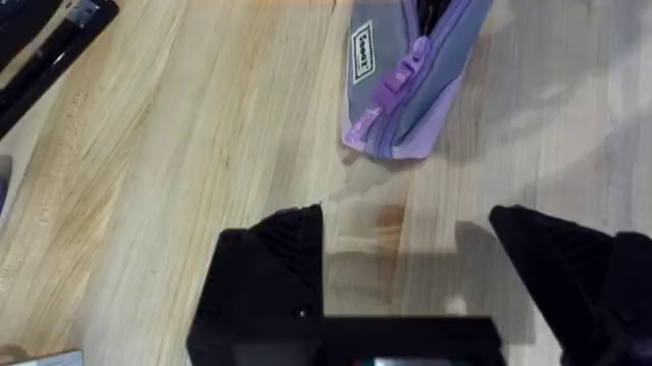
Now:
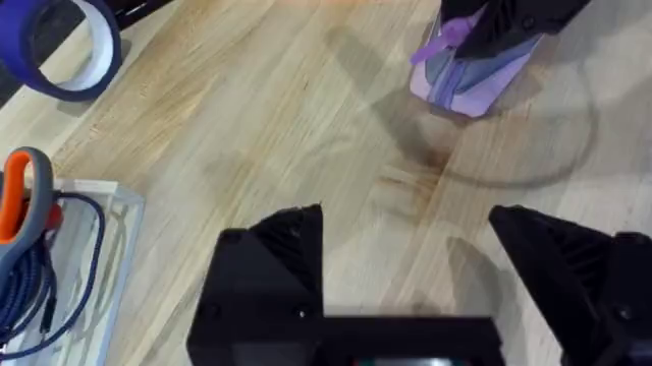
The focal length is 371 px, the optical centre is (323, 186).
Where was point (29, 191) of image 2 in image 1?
out of view
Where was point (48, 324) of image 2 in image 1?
out of view
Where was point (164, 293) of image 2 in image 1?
out of view
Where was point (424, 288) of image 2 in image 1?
out of view
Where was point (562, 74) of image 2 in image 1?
[502, 77]
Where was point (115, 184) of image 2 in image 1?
[34, 364]
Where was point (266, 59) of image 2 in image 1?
[174, 140]
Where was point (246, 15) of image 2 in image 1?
[136, 90]
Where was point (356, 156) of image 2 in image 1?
hidden
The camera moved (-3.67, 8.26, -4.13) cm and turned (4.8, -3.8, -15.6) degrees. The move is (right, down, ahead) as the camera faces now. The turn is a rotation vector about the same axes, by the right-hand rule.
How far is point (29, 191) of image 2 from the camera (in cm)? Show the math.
Match in image 1: out of view, so can't triangulate
Estimated depth ≈ 26.2 cm
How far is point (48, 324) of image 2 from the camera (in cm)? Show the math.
Match in image 1: out of view, so can't triangulate
Estimated depth ≈ 24.2 cm
